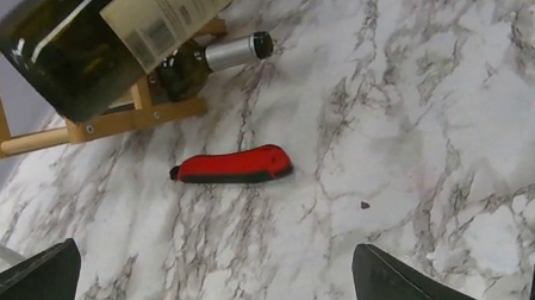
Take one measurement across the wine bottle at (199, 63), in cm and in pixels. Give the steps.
Real span ≈ 12.8 cm
Edges: (159, 85), (261, 31)
Span in pixels = √((261 − 159)² + (85 − 31)²) = 115 px
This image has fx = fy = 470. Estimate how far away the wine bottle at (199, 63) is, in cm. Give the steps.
Distance from the camera = focal length × real span ÷ span in pixels = 470 × 12.8 ÷ 115 = 52.3 cm
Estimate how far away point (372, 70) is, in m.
0.513
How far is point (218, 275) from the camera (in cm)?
46.6
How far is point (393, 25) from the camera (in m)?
0.534
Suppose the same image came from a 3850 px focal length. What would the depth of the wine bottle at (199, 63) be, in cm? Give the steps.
Distance from the camera = focal length × real span ÷ span in pixels = 3850 × 12.8 ÷ 115 = 428.5 cm
